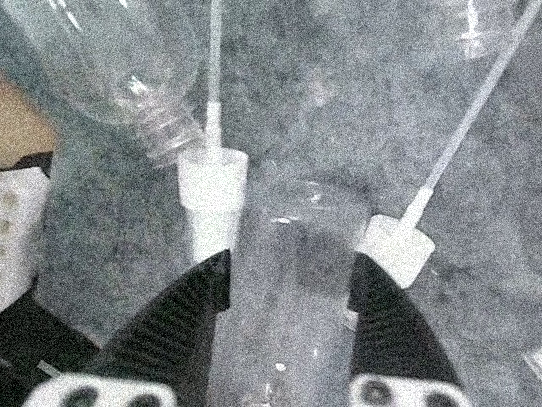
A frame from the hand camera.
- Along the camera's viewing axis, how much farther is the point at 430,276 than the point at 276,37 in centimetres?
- ~2.6 centimetres
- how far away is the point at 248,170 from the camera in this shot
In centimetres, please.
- ~14.1 centimetres
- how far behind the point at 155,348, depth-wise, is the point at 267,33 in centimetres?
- ~3.8 centimetres
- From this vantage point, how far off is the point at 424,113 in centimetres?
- ~13.3 centimetres
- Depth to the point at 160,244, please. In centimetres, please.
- ~15.2 centimetres
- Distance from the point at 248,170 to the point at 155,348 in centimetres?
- ~7.2 centimetres
